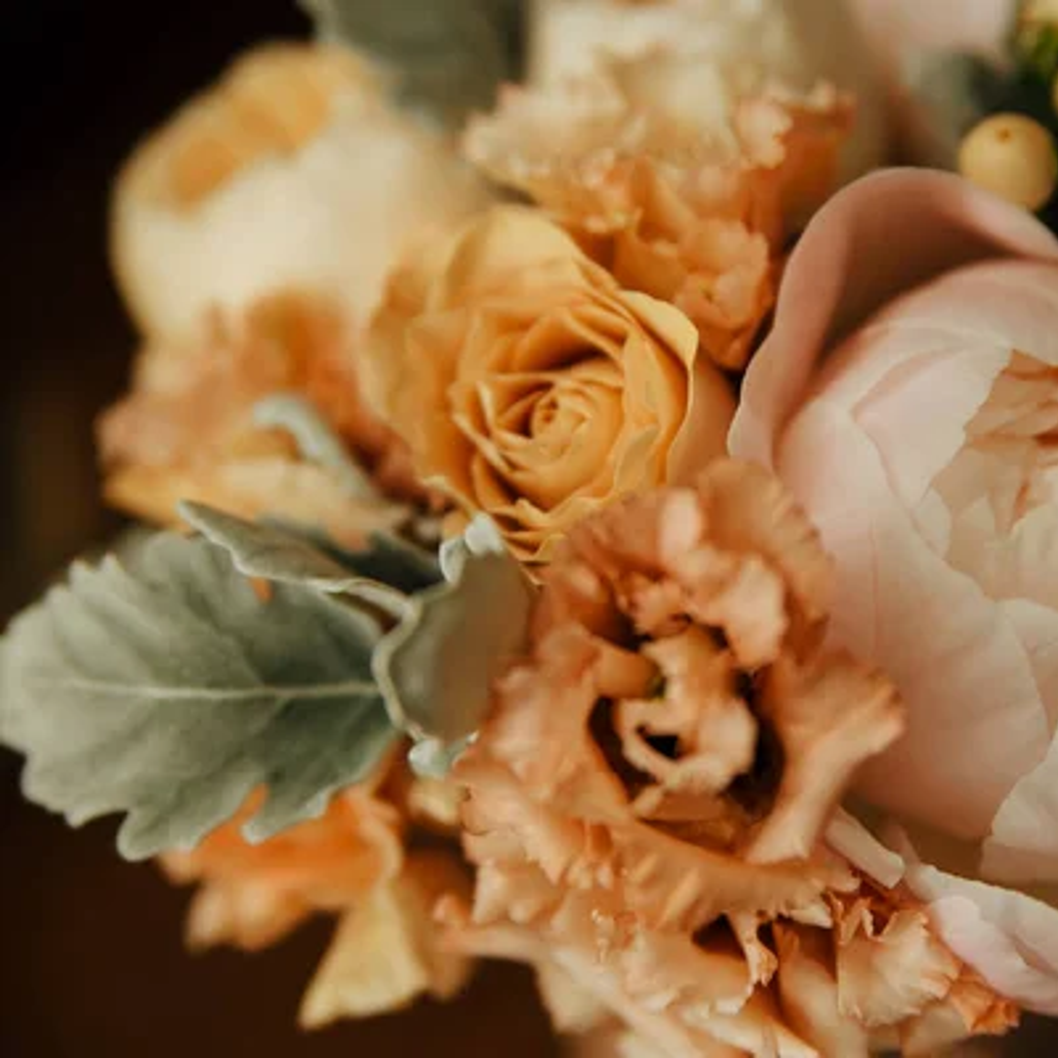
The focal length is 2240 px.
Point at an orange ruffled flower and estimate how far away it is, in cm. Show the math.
Location: (675, 178)
Endpoints: (477, 120), (802, 218)
Span in the image = √((802 - 477)² + (218 - 120)²) = 339 px
True span ≈ 4.4 cm
Distance = focal length × true span / span in the image = 2240 × 4.4 / 339 = 29.1 cm
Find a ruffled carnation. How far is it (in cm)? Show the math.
Location: (696, 797)
Endpoints: (617, 506), (765, 1046)
Span in the image = √((765 - 617)² + (1046 - 506)²) = 560 px
True span ≈ 6.3 cm
Distance = focal length × true span / span in the image = 2240 × 6.3 / 560 = 25.2 cm
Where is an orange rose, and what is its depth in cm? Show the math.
Location: (538, 379)
Endpoints: (387, 300), (702, 464)
Span in the image = √((702 - 387)² + (464 - 300)²) = 355 px
True span ≈ 4.6 cm
Distance = focal length × true span / span in the image = 2240 × 4.6 / 355 = 29.0 cm
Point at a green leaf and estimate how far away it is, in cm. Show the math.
Location: (318, 559)
Endpoints: (178, 509), (435, 583)
Span in the image = √((435 - 178)² + (583 - 509)²) = 267 px
True span ≈ 3.4 cm
Distance = focal length × true span / span in the image = 2240 × 3.4 / 267 = 28.5 cm
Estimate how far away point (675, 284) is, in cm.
29.0
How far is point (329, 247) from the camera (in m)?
0.338
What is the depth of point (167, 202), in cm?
36.7
